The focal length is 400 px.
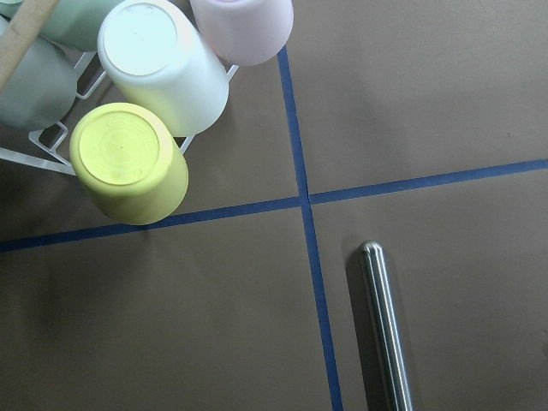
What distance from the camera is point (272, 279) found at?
1.242 feet

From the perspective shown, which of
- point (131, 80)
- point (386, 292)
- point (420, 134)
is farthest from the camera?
point (420, 134)

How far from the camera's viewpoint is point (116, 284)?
1.243 ft

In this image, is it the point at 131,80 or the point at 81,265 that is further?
the point at 81,265

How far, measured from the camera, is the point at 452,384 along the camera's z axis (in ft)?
1.222

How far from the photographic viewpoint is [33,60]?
27.4cm

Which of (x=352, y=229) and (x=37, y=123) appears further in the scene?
(x=352, y=229)

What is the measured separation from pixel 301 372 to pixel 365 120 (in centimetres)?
24.8

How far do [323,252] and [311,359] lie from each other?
101mm

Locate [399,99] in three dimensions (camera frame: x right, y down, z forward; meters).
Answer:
(0.121, -0.105, 0.386)

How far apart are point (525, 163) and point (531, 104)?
0.057m

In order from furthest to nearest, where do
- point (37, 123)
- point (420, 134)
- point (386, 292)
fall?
1. point (420, 134)
2. point (386, 292)
3. point (37, 123)

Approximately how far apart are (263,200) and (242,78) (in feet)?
0.398

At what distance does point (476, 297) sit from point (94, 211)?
1.223 ft

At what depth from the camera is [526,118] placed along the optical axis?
384mm

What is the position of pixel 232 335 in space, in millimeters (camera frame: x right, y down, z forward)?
(-40, 120, 376)

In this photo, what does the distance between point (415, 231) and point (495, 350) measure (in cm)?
13.4

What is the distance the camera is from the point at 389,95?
386mm

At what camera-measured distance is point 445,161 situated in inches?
15.07

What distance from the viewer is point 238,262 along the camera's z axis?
38.0 centimetres

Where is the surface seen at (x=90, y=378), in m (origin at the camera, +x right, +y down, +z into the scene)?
(-0.174, 0.161, 0.375)

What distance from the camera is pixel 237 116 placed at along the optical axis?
386 mm
